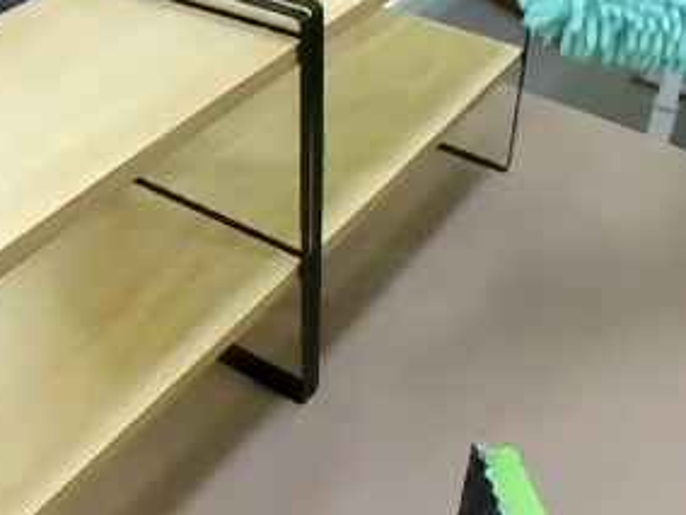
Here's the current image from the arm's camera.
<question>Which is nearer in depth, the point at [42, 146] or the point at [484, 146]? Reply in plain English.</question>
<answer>The point at [42, 146], it seems.</answer>
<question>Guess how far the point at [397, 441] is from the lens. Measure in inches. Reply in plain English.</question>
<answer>Roughly 28.2 inches.</answer>
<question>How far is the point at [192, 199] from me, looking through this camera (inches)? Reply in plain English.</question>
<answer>27.1 inches, roughly.</answer>
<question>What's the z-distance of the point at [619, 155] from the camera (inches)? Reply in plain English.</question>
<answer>About 41.0 inches.</answer>
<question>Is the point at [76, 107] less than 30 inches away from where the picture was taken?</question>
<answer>Yes</answer>
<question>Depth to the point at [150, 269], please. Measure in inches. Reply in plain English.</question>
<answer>Approximately 24.5 inches.</answer>
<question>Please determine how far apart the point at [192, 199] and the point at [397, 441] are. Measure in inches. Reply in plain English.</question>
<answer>I'd say 10.2 inches.</answer>
